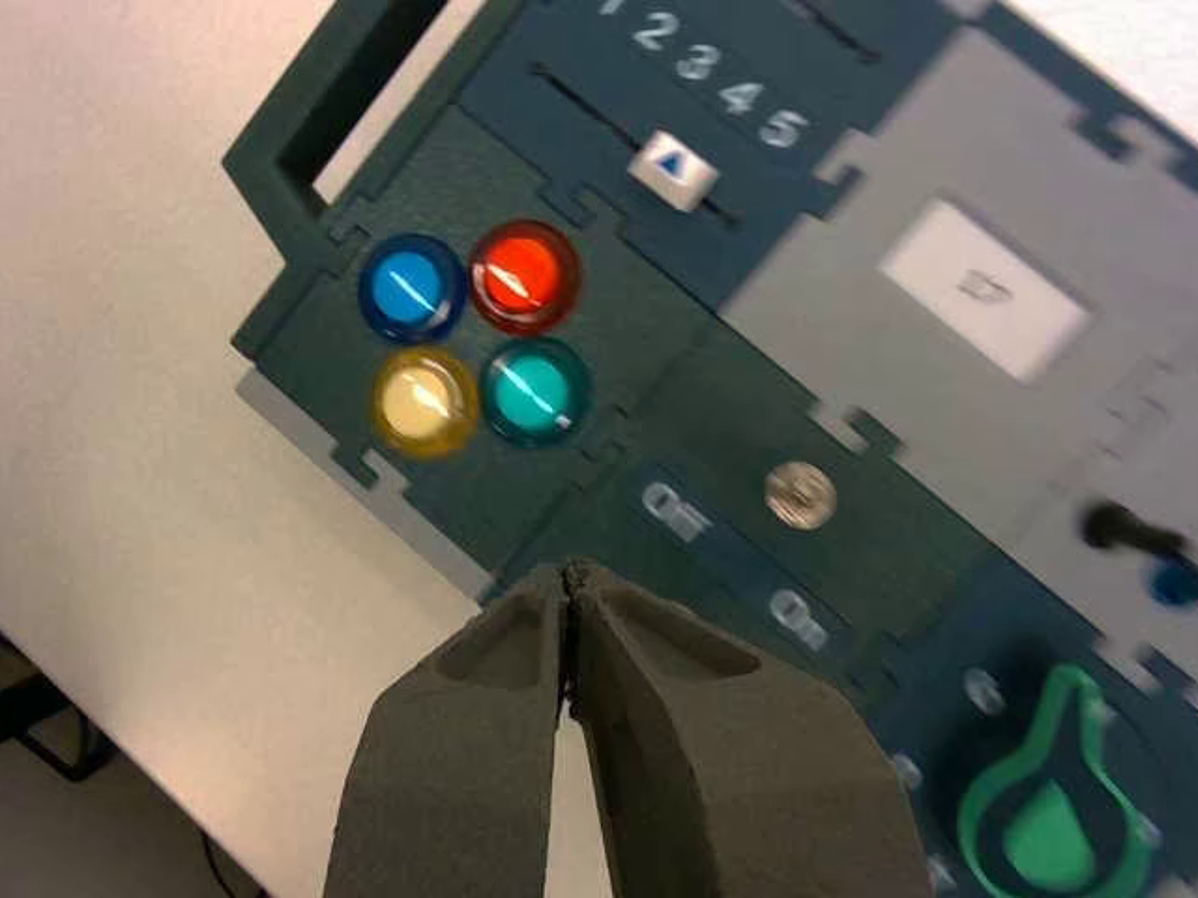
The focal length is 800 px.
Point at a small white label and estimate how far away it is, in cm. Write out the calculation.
Location: (961, 272)
Edge pixels: (908, 231), (1059, 351)
Apparent size = √((1059 - 908)² + (351 - 231)²) = 193 px
Physical size ≈ 5.0 cm
Depth = focal length × physical size / apparent size = 800 × 5.0 / 193 = 20.7 cm
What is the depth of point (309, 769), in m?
0.342
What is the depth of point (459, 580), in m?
0.234
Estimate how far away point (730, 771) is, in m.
0.072
